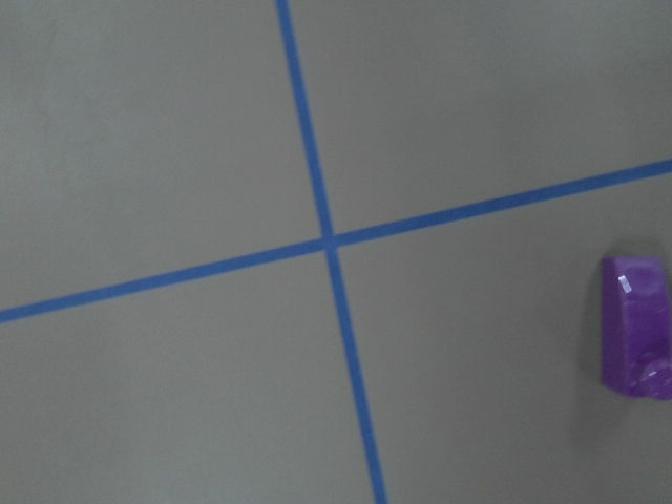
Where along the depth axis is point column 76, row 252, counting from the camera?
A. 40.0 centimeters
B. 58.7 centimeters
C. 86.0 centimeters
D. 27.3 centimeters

A

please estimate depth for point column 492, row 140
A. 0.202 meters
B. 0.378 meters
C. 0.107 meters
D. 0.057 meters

B

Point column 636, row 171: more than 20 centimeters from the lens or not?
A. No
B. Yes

B

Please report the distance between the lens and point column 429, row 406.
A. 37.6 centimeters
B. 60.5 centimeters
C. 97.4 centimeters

A

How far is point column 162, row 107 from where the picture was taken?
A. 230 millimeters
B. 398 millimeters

B

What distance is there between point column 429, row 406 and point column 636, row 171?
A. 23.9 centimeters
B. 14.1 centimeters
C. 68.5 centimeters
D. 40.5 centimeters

A

